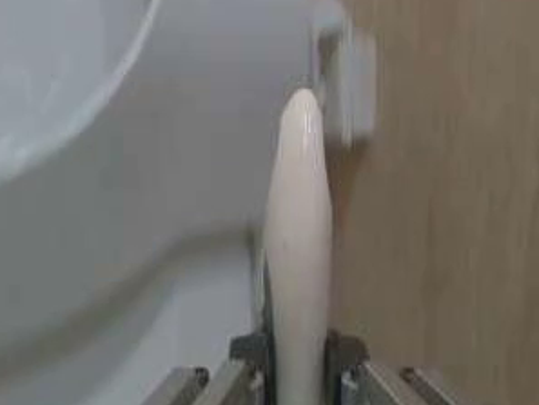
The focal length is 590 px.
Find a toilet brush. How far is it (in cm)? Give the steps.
Location: (296, 244)
Edges: (262, 255), (331, 255)
Size in the image = 331 - 262 = 69 px
Real size ~ 2.2 cm
Distance from the camera = focal length * real size / size in the image = 590 * 2.2 / 69 = 18.8 cm
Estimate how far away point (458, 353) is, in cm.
63.0
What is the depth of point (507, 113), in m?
0.581
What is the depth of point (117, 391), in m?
0.293
